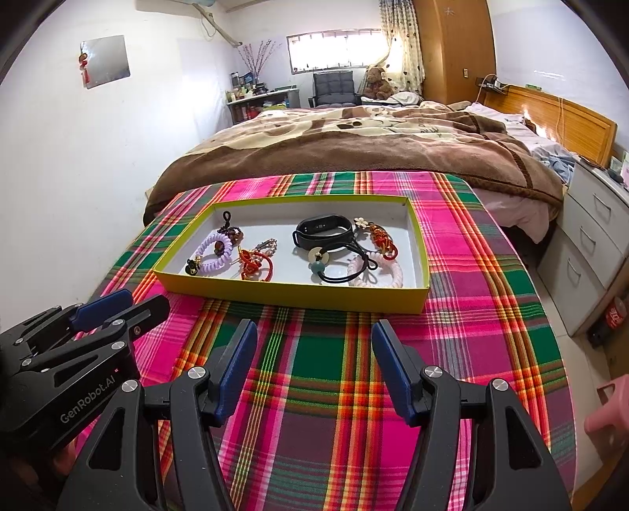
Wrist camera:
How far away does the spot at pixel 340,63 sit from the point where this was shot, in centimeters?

about 208.3 centimeters

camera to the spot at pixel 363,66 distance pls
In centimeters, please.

about 204.4 centimeters

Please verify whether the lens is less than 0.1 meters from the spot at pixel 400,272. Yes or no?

no

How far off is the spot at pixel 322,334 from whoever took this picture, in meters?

about 0.191 meters

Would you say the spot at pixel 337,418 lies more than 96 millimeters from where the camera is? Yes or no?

yes

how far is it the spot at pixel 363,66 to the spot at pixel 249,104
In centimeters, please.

about 140.1 centimeters

